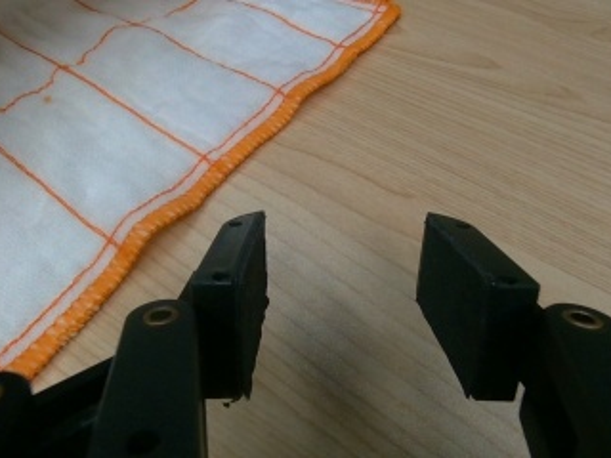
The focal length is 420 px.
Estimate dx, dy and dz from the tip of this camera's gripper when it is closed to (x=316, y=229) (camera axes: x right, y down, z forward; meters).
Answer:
(-0.005, -0.006, 0.029)

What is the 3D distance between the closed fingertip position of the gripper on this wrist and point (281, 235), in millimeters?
32

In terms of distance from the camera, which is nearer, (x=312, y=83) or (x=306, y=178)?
(x=306, y=178)

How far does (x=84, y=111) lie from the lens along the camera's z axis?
16.8 cm

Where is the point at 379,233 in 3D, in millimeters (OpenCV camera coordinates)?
(25, 2, 142)

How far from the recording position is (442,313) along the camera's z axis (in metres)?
0.088

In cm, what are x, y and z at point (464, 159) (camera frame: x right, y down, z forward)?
(6.2, -2.7, 16.2)

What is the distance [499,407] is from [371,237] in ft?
0.203

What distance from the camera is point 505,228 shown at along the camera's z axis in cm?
14.5

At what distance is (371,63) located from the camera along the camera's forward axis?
192 mm

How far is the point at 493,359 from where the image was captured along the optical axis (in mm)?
73

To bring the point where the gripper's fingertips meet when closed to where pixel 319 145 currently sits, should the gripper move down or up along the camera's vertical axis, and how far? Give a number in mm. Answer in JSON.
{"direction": "up", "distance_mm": 39}

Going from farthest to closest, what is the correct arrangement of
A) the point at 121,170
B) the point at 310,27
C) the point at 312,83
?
the point at 310,27 > the point at 312,83 > the point at 121,170

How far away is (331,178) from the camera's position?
0.154 metres

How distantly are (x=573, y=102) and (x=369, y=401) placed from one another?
0.526 feet

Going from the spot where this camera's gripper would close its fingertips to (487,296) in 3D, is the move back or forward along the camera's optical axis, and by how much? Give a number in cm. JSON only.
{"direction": "back", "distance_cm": 4.2}

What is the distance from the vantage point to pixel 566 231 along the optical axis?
0.145 meters

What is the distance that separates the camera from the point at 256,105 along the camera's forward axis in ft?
0.568

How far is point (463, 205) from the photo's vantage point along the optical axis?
5.90 inches

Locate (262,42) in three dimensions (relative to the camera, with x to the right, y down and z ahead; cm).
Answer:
(-2.0, -8.9, 19.7)

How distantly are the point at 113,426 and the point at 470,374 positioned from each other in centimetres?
6.0

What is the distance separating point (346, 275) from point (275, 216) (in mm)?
32

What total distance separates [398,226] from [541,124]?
8.5 cm

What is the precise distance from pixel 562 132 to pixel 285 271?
0.131m

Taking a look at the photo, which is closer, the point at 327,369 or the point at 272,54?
the point at 327,369

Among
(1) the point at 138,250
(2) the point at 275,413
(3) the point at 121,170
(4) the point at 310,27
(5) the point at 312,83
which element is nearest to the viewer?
(2) the point at 275,413

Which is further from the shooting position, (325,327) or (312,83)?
(312,83)
